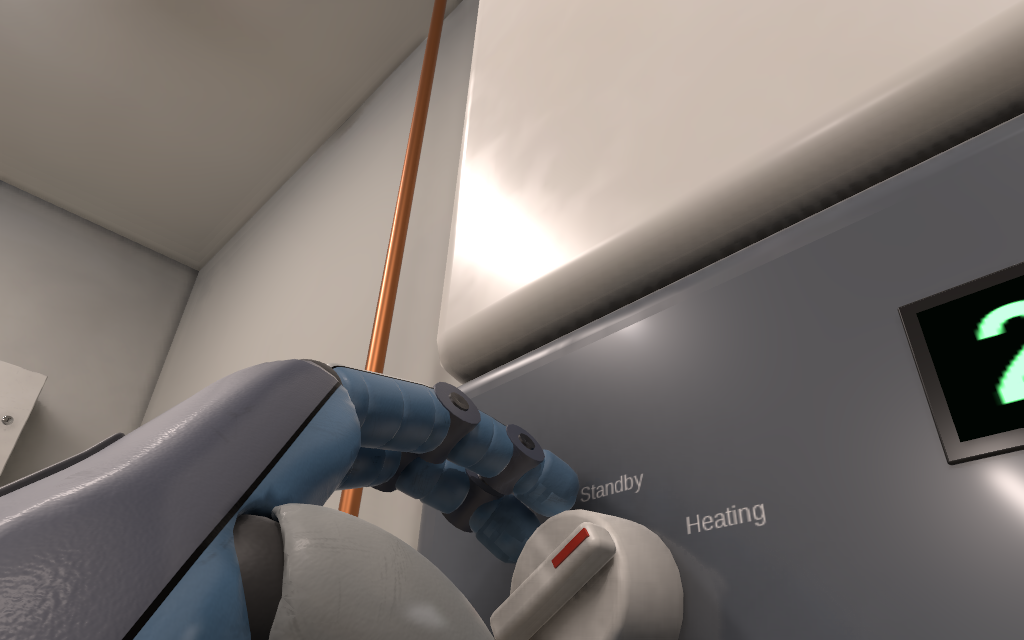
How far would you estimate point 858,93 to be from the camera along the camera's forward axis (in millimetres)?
154

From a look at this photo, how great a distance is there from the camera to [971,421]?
113 mm

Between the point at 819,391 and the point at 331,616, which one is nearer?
the point at 331,616

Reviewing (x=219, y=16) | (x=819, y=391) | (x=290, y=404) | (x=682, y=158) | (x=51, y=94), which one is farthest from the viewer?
(x=51, y=94)

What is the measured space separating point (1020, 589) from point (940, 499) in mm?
16

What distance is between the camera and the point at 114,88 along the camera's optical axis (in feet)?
5.133

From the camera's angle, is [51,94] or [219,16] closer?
[219,16]

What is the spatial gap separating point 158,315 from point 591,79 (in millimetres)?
2059

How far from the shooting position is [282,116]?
161.1 centimetres

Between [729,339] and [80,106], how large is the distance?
1.883 m

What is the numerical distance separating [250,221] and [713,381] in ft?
6.365

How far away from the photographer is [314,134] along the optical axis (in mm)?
1653

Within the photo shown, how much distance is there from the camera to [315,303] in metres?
1.241

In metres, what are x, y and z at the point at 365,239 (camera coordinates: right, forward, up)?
(-0.257, 1.190, 0.141)

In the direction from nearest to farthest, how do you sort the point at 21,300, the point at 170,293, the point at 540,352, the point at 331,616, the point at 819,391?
1. the point at 331,616
2. the point at 819,391
3. the point at 540,352
4. the point at 21,300
5. the point at 170,293

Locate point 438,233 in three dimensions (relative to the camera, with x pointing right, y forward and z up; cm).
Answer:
(-10.7, 98.4, 12.6)

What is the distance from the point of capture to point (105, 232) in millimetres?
1983

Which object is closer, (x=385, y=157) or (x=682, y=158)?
(x=682, y=158)

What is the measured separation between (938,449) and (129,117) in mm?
1887

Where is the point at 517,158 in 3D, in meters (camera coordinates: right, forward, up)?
(0.002, 0.261, 0.062)

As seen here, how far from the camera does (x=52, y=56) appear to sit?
1499 mm

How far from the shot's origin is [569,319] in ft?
0.696

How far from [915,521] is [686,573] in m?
0.046
